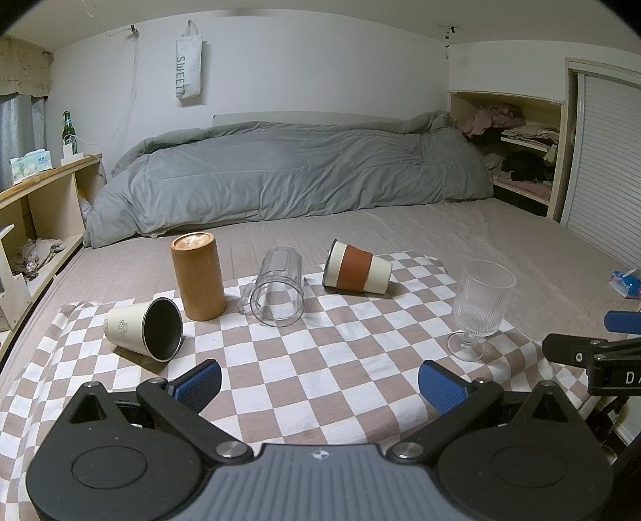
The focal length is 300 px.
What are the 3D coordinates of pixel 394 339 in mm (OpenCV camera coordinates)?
(97, 61, 398)

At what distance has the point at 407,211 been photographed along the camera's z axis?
3.721ft

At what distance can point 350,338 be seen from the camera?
401 millimetres

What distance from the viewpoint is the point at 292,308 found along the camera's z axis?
0.45 m

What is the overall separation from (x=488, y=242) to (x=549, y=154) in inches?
28.19

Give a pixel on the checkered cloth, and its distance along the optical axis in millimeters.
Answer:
[305, 361], 361 millimeters

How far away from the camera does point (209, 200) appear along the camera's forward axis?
0.93 metres

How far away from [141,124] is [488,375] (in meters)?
1.48

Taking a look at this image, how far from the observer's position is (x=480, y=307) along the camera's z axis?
1.046 feet

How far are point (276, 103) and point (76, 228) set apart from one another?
1.02 m

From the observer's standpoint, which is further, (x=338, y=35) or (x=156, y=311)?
(x=338, y=35)

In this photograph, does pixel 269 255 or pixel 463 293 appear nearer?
pixel 463 293

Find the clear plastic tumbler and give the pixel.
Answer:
(279, 293)

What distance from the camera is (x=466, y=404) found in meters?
0.08

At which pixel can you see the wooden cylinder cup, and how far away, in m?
(199, 277), 0.394 m

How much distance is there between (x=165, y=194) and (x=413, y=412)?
3.149ft

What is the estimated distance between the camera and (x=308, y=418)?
291mm

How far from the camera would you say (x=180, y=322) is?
1.239 ft

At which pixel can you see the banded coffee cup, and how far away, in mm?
(357,271), 463 mm

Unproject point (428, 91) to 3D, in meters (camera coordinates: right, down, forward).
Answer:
(0.619, -1.179, 1.386)

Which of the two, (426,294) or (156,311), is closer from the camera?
(156,311)

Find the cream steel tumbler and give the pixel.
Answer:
(144, 331)

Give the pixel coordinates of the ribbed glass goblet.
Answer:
(481,305)
